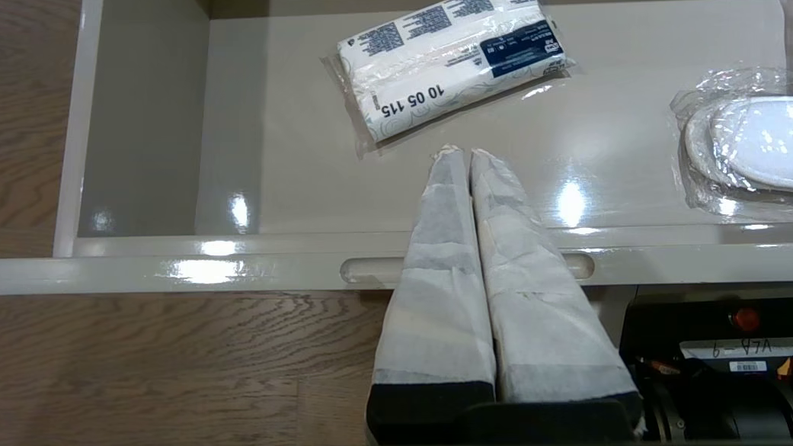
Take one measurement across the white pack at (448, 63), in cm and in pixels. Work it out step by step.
Actual size ≈ 9.9 cm
Edges: (427, 7), (465, 107)
Apparent size = √((465 − 427)² + (107 − 7)²) = 107 px
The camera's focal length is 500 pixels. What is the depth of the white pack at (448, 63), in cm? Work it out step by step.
Depth = focal length × actual size / apparent size = 500 × 9.9 / 107 = 46.3 cm
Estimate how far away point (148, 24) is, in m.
0.393
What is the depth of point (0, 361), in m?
0.834
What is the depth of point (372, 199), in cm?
45.4
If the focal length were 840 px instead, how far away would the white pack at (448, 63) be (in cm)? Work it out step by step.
Depth = focal length × actual size / apparent size = 840 × 9.9 / 107 = 77.7 cm
